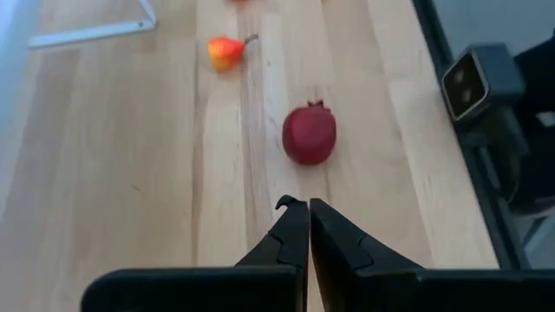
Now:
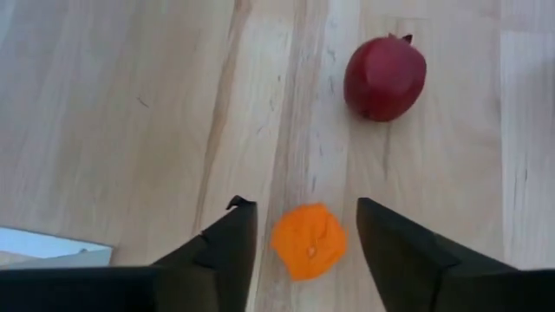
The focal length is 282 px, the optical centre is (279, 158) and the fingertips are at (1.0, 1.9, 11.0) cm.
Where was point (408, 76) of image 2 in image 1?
[322, 133]
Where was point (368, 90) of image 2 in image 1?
[297, 147]
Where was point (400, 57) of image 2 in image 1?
[314, 120]
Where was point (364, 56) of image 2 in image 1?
[290, 124]
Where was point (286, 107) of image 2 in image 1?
[246, 167]
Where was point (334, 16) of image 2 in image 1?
[269, 94]
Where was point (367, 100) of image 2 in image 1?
[299, 153]
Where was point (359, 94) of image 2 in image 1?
[293, 150]
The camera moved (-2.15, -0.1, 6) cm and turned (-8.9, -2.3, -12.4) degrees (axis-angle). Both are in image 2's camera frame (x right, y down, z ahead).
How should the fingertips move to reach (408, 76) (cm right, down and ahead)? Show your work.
Same point in image 1: (322, 133)
Lens distortion: small
Without the rotation = (322, 133) rotated by (8.9, 2.3, 12.4) degrees = (344, 99)
Parallax in x = 344 - 408 = -64 px
Pixels from centre = 344 - 279 = 65 px
Depth = (focal length · move right - pixels from centre · move ahead) / parallax = (282 · (-2.15) - 65 · 6) / (-64) = (-606.3 - 390) / (-64) = -996.3 / (-64) = 15.6 cm
Right of the camera = (x - centre x) · depth / focal length = (408 - 279) · 15.6 / 282 = 7.1 cm
Down from the camera = (y - centre y) · depth / focal length = (76 - 158) · 15.6 / 282 = -4.5 cm
Offset = (right, down, depth) - fingertips = (7.1, -4.5, 15.6) - (1.0, 1.9, 11.0) = (6.1, -6.4, 4.6) cm
Between the fingers? no
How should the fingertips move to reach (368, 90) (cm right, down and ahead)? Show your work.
Same point in image 1: (297, 147)
Lens distortion: small
Without the rotation = (297, 147) rotated by (8.9, 2.3, 12.4) degrees = (316, 108)
Parallax in x = 316 - 368 = -52 px
Pixels from centre = 316 - 279 = 37 px
Depth = (focal length · move right - pixels from centre · move ahead) / parallax = (282 · (-2.15) - 37 · 6) / (-52) = (-606.3 - 222) / (-52) = -828.3 / (-52) = 15.9 cm
Right of the camera = (x - centre x) · depth / focal length = (368 - 279) · 15.9 / 282 = 5.0 cm
Down from the camera = (y - centre y) · depth / focal length = (90 - 158) · 15.9 / 282 = -3.8 cm
Offset = (right, down, depth) - fingertips = (5.0, -3.8, 15.9) - (1.0, 1.9, 11.0) = (4.0, -5.7, 4.9) cm
Between the fingers? no
